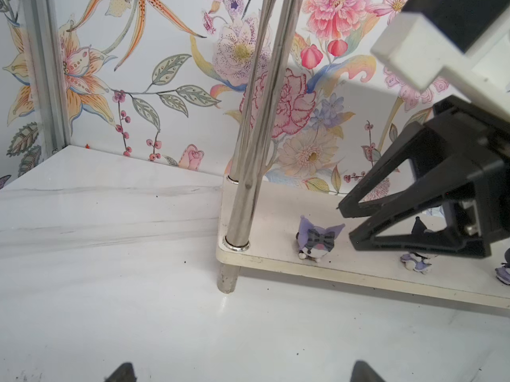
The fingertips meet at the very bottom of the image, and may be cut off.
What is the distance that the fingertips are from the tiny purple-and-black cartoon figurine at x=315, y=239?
Roughly 20.7 cm.
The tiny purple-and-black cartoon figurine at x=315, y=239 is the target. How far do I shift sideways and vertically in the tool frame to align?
7.9 cm to the right, 5.2 cm down.
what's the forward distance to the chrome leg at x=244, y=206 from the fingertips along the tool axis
Roughly 18.5 cm.
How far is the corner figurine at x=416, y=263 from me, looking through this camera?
Roughly 33.1 cm.
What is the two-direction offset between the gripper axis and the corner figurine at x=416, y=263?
21.6 cm to the right, 10.0 cm down.
